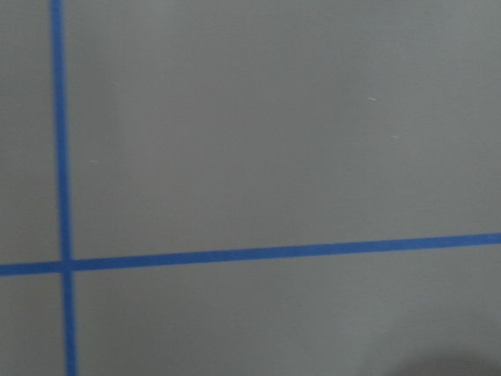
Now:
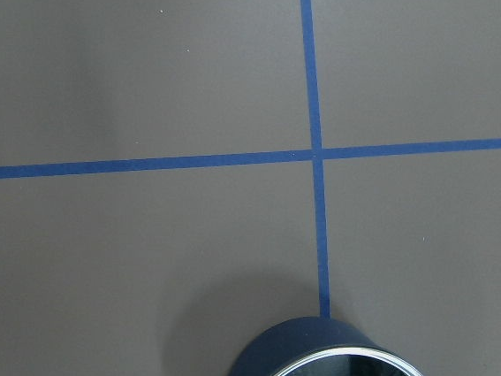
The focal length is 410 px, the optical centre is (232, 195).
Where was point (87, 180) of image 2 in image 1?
[290, 263]
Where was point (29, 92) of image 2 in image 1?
[239, 179]
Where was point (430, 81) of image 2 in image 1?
out of view
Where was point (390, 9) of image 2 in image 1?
out of view
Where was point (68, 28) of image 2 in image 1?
[277, 116]
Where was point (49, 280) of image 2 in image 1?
[253, 359]
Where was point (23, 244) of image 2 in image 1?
[229, 324]
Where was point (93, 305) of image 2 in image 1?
out of view
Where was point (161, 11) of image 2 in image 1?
[365, 97]
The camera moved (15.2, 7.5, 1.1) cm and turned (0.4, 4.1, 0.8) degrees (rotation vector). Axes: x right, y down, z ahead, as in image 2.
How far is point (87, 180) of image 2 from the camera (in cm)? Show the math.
Same point in image 1: (290, 263)
Lens distortion: small
Without the rotation = (290, 263) rotated by (-0.4, -4.1, -0.8) degrees = (261, 265)
Disparity in x = 261 - 87 = 174 px
Pixels from centre = 261 - 232 = 29 px
Depth = (focal length * move right - pixels from centre * move ahead) / disparity = (410 * 15.2 - 29 * 1.1) / 174 = (6232 - 31.9) / 174 = 6200.1 / 174 = 35.6 cm
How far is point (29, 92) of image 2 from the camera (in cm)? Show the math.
Same point in image 1: (239, 179)
Lens distortion: small
Without the rotation = (239, 179) rotated by (-0.4, -4.1, -0.8) degrees = (209, 182)
Disparity in x = 209 - 29 = 180 px
Pixels from centre = 209 - 232 = -23 px
Depth = (focal length * move right - pixels from centre * move ahead) / disparity = (410 * 15.2 - (-23) * 1.1) / 180 = (6232 - (-25.3)) / 180 = 6257.3 / 180 = 34.8 cm
